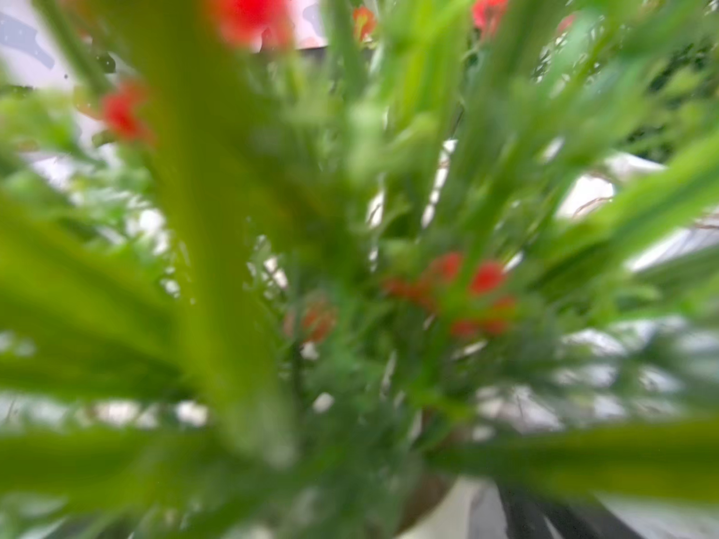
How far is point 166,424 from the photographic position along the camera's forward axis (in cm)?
9.7

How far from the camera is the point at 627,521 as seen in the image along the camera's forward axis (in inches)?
4.79

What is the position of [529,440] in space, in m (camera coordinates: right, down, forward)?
(0.045, 0.043, 0.084)

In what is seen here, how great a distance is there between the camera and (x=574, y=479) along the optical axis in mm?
70

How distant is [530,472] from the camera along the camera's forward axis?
7.9cm

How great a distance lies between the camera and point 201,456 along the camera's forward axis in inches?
3.58

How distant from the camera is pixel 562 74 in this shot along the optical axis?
10.3cm

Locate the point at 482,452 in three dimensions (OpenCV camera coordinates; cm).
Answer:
(3.9, 5.4, 9.9)

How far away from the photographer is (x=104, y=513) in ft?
0.203

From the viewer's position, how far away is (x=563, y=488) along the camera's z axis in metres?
0.072

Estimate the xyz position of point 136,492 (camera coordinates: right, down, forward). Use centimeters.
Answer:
(-5.1, 4.8, 6.7)

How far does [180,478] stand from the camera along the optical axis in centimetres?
8.5
